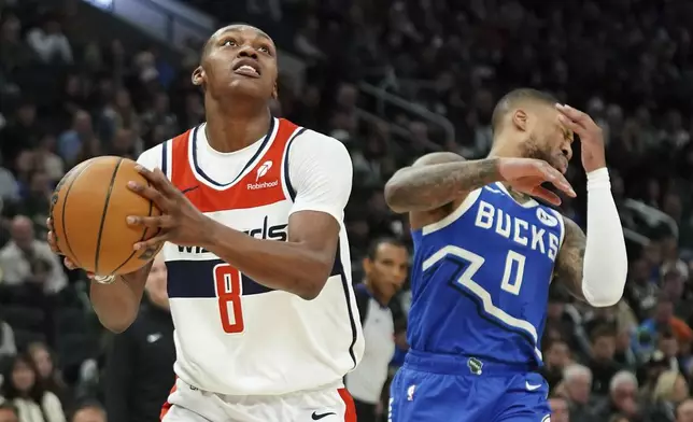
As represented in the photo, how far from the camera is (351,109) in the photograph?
1572 centimetres

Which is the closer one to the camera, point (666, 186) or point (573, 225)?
point (573, 225)

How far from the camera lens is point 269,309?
12.6 feet

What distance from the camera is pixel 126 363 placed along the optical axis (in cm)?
573

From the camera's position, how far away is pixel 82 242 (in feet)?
10.9

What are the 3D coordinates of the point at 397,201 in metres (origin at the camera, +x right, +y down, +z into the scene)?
(0.21, -0.04, 4.78)

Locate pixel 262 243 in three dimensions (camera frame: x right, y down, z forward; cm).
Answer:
(-24, 9, 335)

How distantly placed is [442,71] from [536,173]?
14332 mm

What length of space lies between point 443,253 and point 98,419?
2.64 metres

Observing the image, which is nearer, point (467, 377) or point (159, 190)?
point (159, 190)

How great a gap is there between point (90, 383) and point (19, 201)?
3.08 metres

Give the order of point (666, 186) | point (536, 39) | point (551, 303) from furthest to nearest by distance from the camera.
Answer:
1. point (536, 39)
2. point (666, 186)
3. point (551, 303)

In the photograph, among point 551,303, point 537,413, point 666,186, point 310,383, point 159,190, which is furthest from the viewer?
point 666,186

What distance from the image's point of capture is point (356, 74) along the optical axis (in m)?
17.2

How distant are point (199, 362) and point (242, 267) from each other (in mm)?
682

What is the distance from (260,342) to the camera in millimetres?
3854

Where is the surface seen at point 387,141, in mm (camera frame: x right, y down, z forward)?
(536, -897, 15336)

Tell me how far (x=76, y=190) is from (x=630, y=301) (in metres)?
10.8

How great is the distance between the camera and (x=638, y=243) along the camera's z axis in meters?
15.5

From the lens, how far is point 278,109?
14.9m

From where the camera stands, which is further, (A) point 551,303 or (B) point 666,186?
(B) point 666,186

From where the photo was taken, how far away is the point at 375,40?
1867 centimetres

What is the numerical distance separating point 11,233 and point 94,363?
6.59ft
